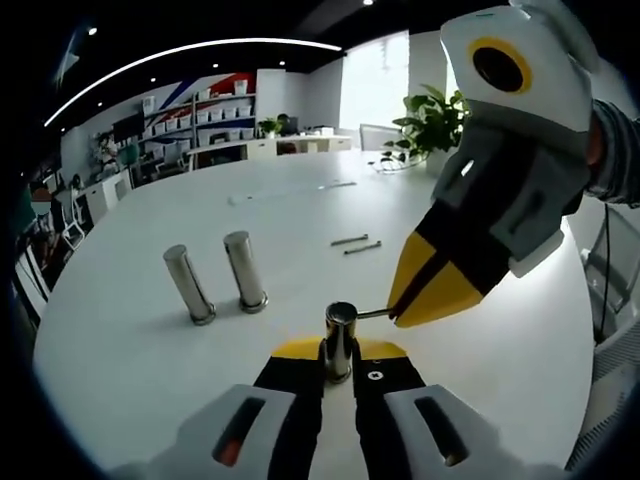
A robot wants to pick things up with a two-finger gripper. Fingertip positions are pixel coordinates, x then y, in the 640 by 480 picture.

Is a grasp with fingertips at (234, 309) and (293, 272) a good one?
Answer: No

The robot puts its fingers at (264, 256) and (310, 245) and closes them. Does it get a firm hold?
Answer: No

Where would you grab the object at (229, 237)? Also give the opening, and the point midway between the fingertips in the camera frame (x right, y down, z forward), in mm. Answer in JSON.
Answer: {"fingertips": [[218, 279], [269, 266]], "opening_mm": 41, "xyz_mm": [-67, 22, 149]}

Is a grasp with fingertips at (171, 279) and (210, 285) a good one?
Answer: Yes

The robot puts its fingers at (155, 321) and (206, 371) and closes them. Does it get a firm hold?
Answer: No

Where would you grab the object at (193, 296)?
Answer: [[163, 287], [215, 281]]

